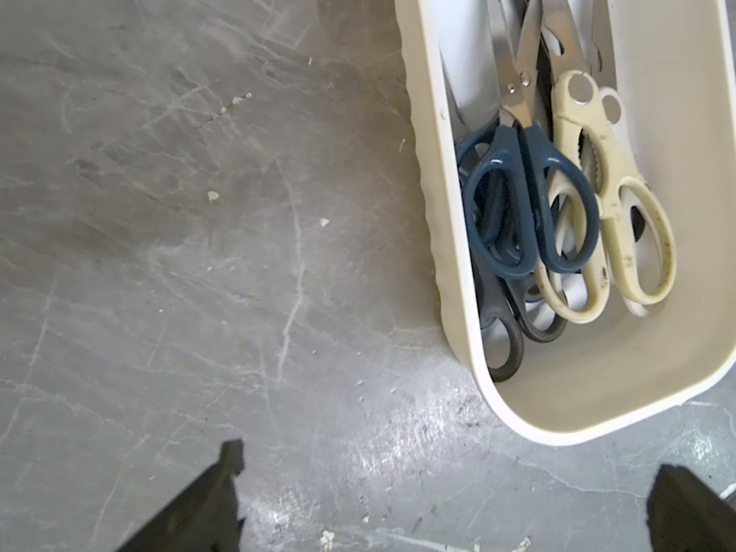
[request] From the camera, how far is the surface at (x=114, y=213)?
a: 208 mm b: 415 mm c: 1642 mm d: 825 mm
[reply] a: 208 mm
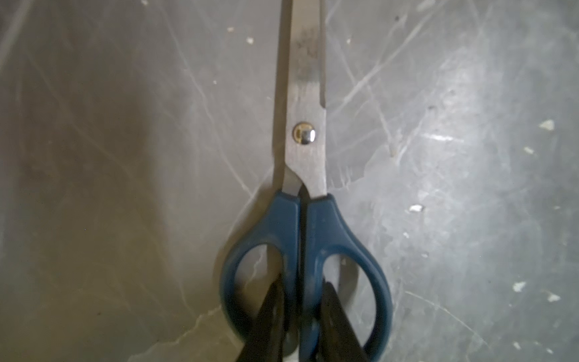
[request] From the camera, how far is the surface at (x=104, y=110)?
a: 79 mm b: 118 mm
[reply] a: 79 mm
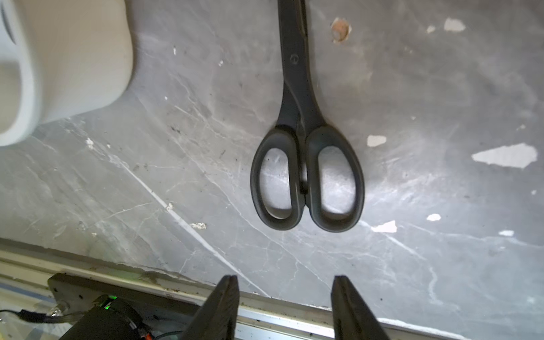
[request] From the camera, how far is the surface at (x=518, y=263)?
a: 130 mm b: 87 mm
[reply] a: 130 mm
